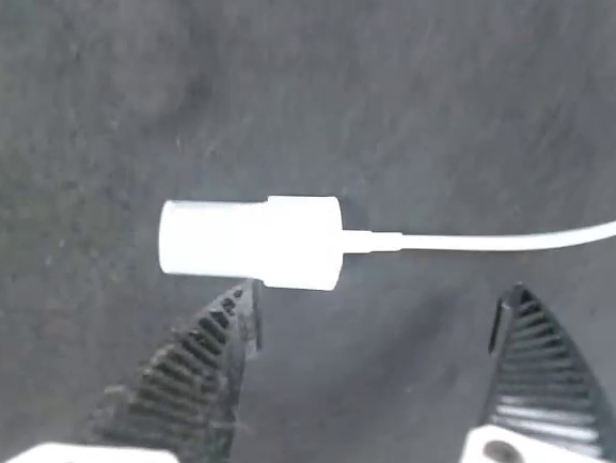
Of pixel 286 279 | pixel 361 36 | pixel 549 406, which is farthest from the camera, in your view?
pixel 286 279

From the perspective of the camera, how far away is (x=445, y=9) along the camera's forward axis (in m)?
0.11

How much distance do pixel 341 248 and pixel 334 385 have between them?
2.05 inches

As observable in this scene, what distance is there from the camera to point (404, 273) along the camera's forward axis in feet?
0.45

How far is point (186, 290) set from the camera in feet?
0.43

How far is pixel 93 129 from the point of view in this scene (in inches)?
4.28

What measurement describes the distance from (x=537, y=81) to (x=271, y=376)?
0.11 m

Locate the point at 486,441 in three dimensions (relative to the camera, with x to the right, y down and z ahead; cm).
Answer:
(2.8, 3.3, 7.7)

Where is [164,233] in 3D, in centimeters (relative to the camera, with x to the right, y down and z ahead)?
(-3.6, 0.1, 12.2)

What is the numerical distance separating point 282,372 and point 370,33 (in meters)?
0.10

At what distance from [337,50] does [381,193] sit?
3.7 centimetres

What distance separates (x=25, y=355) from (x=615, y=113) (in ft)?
0.56

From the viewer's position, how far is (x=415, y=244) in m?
0.13

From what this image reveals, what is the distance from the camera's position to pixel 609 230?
14.2 centimetres

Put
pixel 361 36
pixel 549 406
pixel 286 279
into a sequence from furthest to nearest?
pixel 286 279 > pixel 361 36 > pixel 549 406

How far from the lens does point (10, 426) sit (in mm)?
143

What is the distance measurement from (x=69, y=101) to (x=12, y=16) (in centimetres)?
1.9

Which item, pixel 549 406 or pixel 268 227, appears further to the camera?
pixel 268 227

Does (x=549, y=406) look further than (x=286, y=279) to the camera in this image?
No

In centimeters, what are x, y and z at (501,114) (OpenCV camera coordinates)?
(4.8, -2.9, 12.0)

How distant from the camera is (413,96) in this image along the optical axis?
11.5 centimetres

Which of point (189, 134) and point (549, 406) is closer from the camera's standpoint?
point (549, 406)

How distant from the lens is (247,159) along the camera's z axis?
0.380ft
